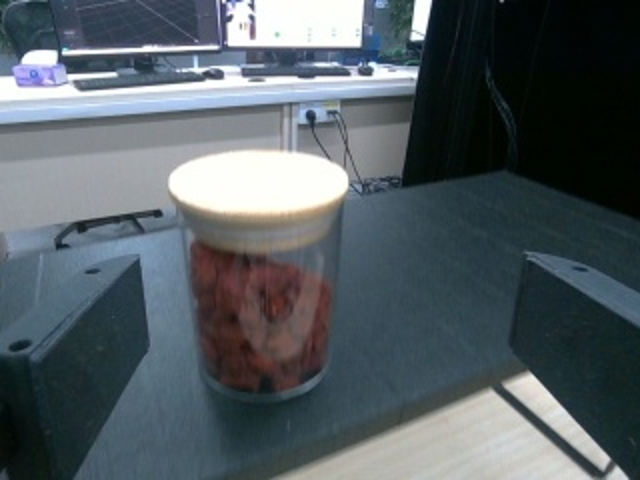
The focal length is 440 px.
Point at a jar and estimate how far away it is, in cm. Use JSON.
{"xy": [257, 199], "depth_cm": 16.5}
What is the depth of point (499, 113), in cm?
128.5
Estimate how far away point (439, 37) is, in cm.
133.9
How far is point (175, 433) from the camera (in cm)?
17.6
